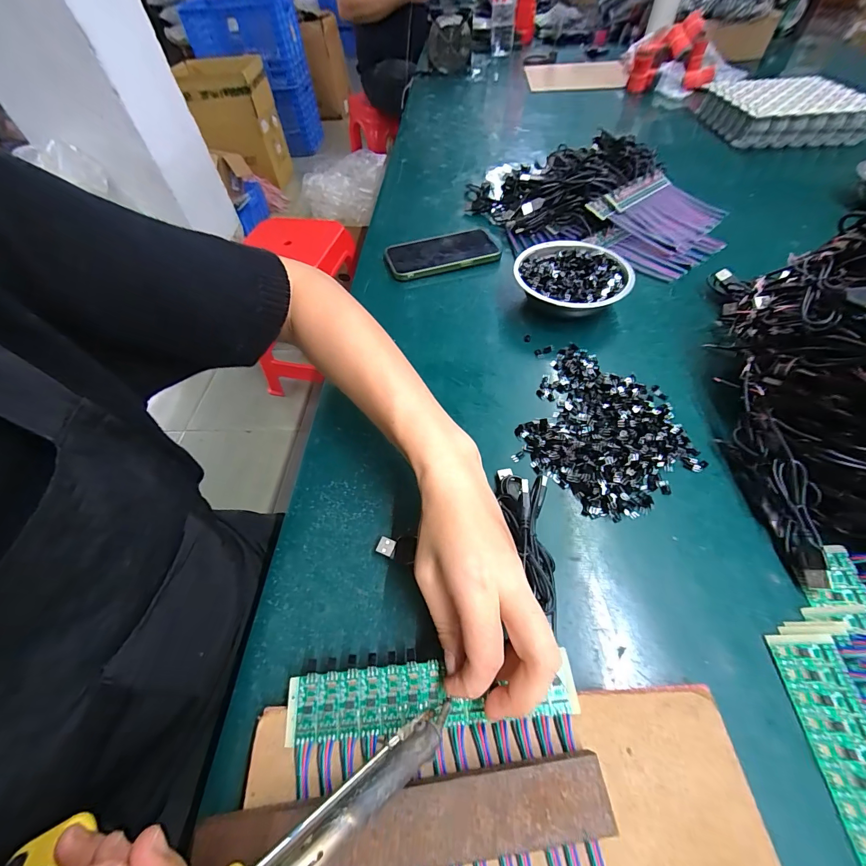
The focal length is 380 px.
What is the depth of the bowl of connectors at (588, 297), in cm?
44.1
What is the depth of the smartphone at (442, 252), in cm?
52.0
